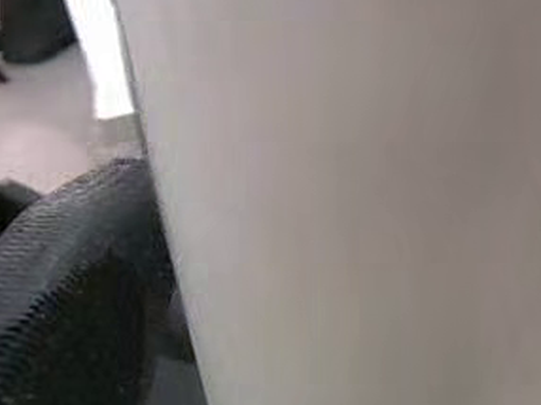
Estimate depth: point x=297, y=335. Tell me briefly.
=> About 6.8 cm.
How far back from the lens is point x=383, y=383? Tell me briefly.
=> Somewhere near 7.1 cm.
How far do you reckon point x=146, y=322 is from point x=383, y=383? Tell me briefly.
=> ~2.5 cm
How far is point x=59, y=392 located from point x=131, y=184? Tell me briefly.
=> That's roughly 2.2 cm.
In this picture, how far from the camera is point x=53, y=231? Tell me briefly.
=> 7.7 cm or so.
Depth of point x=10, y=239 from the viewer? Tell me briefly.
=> 7.8 cm, roughly.
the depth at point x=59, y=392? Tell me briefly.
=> Close to 7.1 cm.
